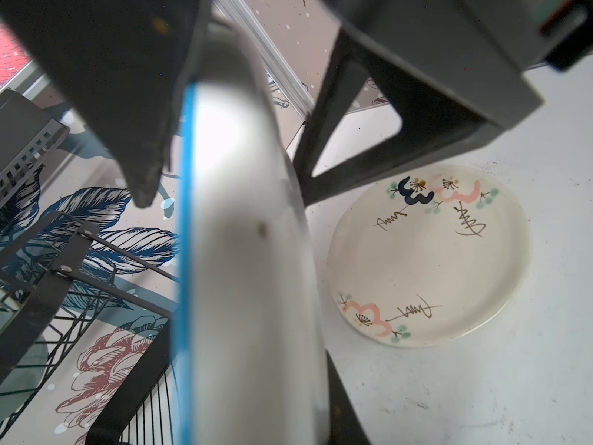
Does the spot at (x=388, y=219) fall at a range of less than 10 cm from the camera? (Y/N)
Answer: N
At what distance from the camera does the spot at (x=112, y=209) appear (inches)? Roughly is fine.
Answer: It's 19 in away.
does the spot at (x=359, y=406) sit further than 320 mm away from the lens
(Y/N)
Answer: N
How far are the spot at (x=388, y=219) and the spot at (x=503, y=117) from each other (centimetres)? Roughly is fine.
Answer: That's roughly 26 cm.
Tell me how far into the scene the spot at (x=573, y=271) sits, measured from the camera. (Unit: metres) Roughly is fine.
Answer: That's 0.19 m.
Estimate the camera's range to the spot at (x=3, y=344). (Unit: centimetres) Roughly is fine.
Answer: The depth is 15 cm.
